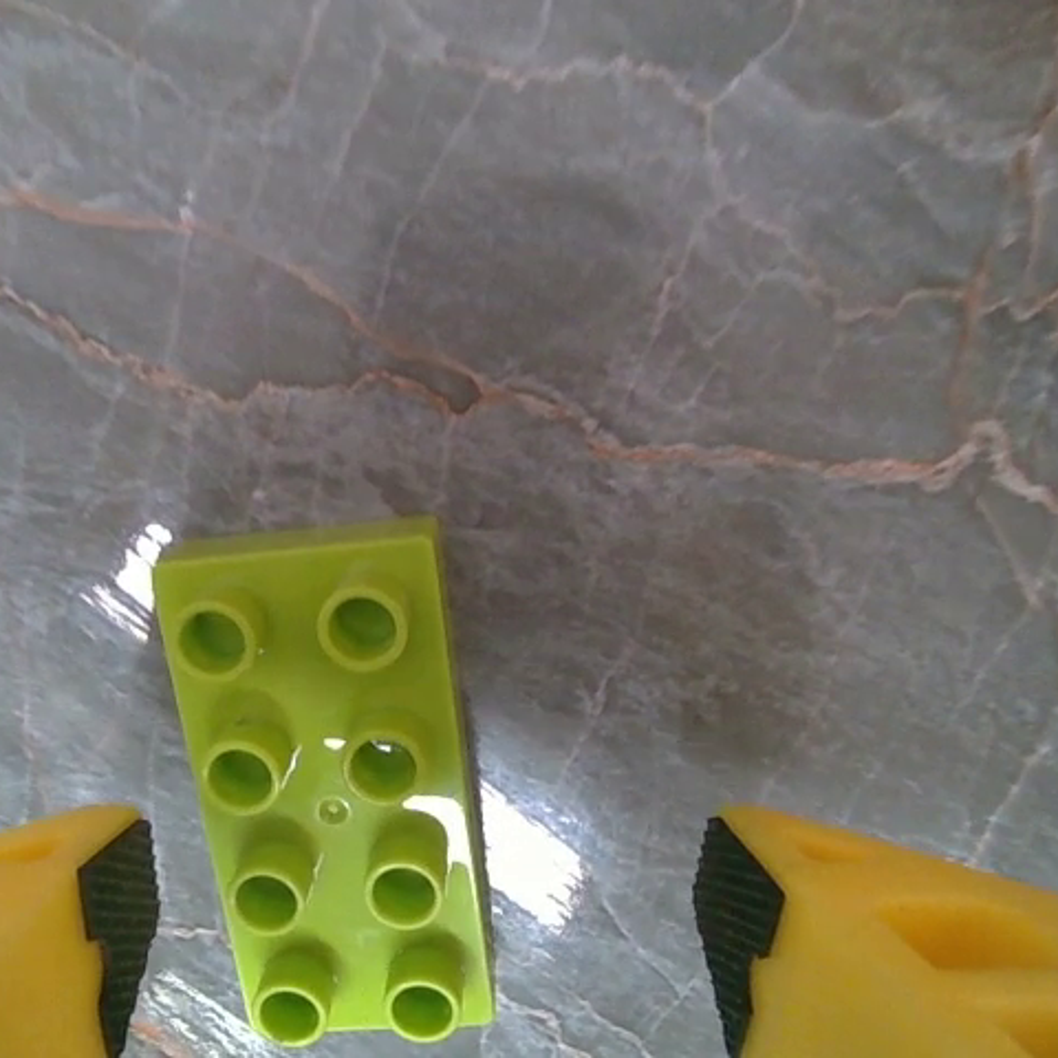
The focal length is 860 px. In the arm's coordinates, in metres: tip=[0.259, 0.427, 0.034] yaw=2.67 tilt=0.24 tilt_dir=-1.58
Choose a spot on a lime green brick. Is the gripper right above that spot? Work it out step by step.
Lime green brick: pixel (329, 781)
Going straight down, the gripper lands at: (428, 822)
Error right in the image ≈ -0.012 m
Error up in the image ≈ 0.004 m
Image right, in the arm's axes = (cos(yaw), sin(yaw)) = (cos(2.67), sin(2.67)) = (-0.891, 0.454)
Image up, in the arm's axes = (-sin(yaw), cos(yaw)) = (-0.454, -0.891)
Move = error right × image right + error up × image up = -0.012 × (-0.891, 0.454) + 0.004 × (-0.454, -0.891) = (0.009, -0.009) m
Target = tip + move = (0.259, 0.427) + (0.009, -0.009) = (0.268, 0.418) m
Length of the move = √(0.009² + (-0.009)²) = 0.013 m
Lined up (within 0.02 m)? 0.013 < 0.02, so yes
